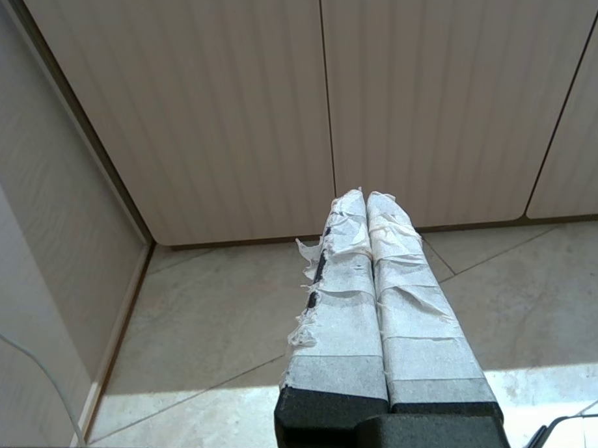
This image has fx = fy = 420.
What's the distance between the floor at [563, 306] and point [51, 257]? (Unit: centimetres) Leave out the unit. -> 94.3
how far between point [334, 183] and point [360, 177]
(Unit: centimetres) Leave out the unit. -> 5.4
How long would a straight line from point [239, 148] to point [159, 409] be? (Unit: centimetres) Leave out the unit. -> 50.1
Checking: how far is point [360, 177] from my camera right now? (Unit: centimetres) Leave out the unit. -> 85.2
